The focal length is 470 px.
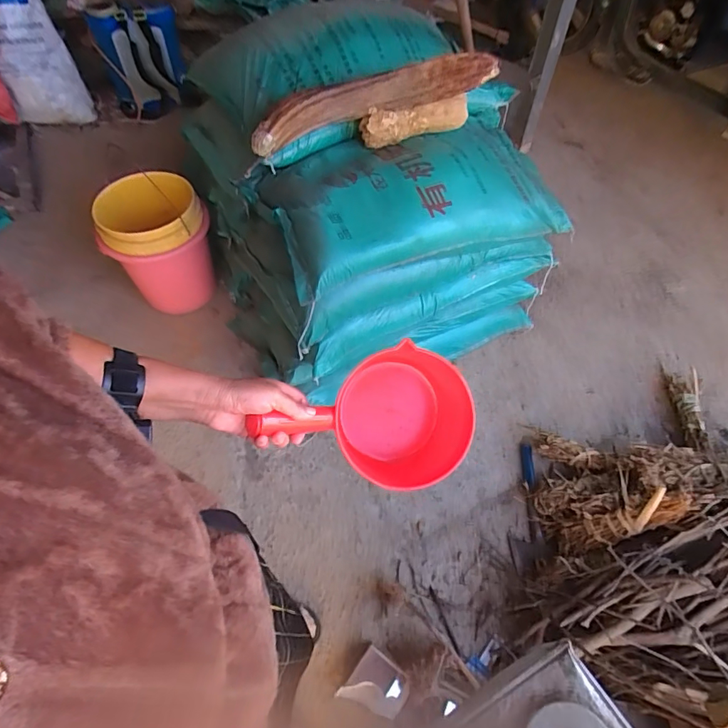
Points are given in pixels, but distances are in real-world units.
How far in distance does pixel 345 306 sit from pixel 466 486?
24.34 inches

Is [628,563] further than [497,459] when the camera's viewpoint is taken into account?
No

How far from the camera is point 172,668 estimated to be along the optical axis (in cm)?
24.0

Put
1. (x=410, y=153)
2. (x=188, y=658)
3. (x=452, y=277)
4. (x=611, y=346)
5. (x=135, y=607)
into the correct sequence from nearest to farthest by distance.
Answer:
(x=135, y=607)
(x=188, y=658)
(x=410, y=153)
(x=452, y=277)
(x=611, y=346)

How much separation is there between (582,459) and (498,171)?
854 mm

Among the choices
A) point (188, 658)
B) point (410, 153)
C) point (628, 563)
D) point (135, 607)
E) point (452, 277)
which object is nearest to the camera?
point (135, 607)

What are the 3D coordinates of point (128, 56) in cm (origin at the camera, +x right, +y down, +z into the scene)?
(-115.0, -150.6, 227.6)

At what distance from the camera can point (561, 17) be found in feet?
6.187

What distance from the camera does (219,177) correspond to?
1356 millimetres

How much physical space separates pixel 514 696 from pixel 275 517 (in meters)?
0.863

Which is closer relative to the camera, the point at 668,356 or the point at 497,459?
the point at 497,459

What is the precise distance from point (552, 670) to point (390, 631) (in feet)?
2.197

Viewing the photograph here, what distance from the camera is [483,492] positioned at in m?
1.328

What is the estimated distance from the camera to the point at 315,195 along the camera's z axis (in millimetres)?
1114

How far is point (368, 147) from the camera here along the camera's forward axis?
123.7 centimetres

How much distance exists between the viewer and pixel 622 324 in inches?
65.32

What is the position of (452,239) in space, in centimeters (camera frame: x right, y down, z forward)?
(22.6, -32.1, 119.4)

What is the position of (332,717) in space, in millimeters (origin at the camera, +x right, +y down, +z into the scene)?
(-72, 806, 1060)

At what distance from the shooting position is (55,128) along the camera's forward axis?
89.86 inches

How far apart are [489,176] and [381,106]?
34.0 cm

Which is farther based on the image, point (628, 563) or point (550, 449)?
point (550, 449)

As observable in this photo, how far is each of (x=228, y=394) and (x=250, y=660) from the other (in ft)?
0.770

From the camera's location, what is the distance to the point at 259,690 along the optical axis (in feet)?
1.268
